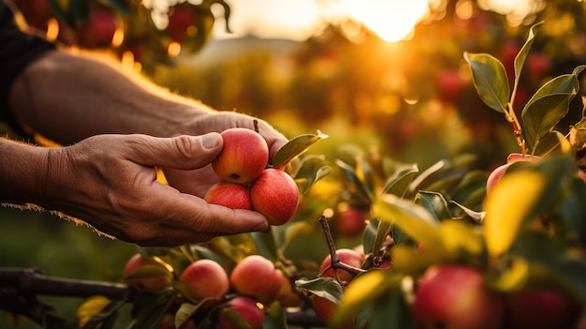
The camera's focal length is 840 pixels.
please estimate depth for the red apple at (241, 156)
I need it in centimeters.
72.2 centimeters

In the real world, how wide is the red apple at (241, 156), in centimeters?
4.9 centimeters

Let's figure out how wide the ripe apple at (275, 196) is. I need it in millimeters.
49 millimeters

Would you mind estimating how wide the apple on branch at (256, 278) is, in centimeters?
4.7 centimeters

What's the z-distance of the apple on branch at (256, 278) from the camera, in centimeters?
77.5 centimeters

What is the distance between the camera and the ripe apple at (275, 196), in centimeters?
72.4 centimeters

